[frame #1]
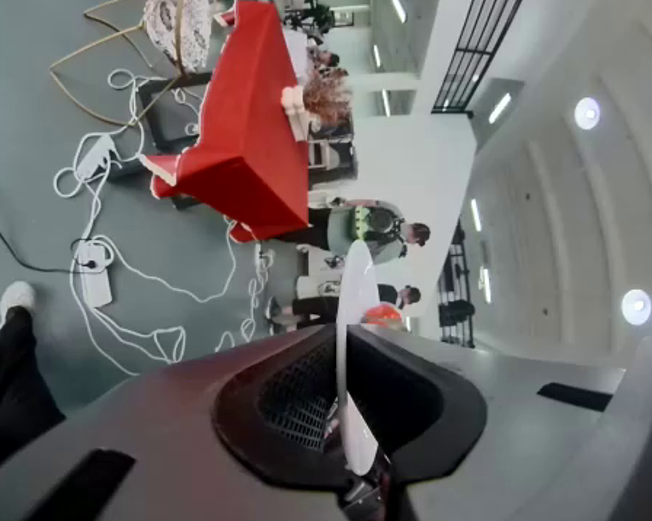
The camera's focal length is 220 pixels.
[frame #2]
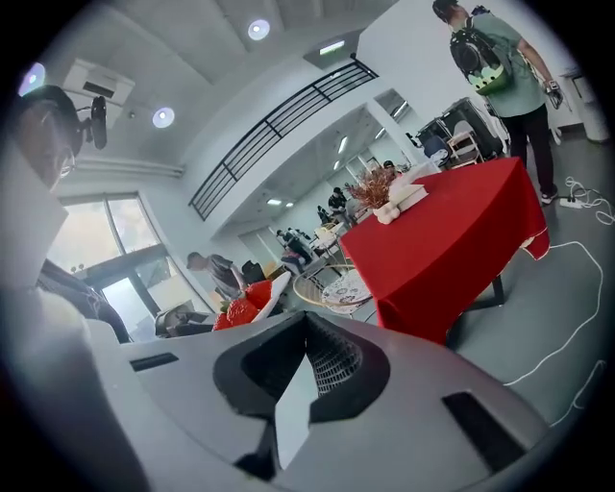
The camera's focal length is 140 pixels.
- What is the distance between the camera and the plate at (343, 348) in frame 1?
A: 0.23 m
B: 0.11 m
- B
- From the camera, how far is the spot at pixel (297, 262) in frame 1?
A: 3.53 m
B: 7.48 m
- A
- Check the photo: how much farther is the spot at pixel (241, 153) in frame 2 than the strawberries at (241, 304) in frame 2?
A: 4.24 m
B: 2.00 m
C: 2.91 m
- C
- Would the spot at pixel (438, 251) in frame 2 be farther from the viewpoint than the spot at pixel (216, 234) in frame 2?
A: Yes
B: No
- B
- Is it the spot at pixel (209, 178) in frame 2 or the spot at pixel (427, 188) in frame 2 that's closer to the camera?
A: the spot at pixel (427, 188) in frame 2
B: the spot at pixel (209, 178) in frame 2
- A
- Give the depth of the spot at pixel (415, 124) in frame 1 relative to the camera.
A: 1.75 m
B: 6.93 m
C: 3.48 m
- C
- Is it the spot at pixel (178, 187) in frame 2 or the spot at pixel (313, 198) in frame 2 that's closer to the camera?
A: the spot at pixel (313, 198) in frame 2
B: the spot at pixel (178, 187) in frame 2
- B
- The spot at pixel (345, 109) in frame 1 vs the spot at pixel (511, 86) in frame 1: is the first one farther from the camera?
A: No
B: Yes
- A
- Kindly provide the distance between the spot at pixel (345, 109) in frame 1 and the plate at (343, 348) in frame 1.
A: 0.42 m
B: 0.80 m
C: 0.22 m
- B
